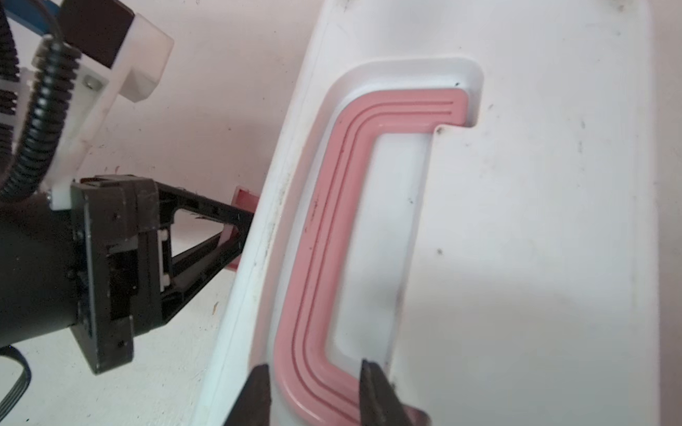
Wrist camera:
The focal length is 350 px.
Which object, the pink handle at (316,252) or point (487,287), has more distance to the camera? pink handle at (316,252)
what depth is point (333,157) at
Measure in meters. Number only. 0.152
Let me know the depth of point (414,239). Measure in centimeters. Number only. 13.3
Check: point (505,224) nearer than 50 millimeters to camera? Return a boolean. false
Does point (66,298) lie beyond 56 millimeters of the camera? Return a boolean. true
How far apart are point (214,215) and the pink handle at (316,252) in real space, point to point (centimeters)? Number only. 7.6
